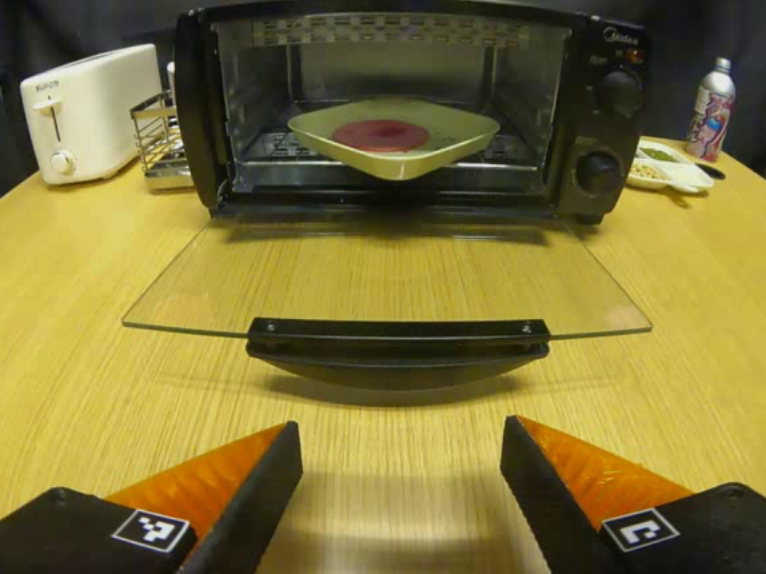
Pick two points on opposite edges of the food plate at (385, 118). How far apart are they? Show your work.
Real size ≈ 15.7 cm
Edge pixels: (298, 138), (490, 138)
Apparent size = 490 − 298 = 192 px
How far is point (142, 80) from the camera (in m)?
0.471
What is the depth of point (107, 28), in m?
0.514
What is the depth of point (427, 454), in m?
0.189
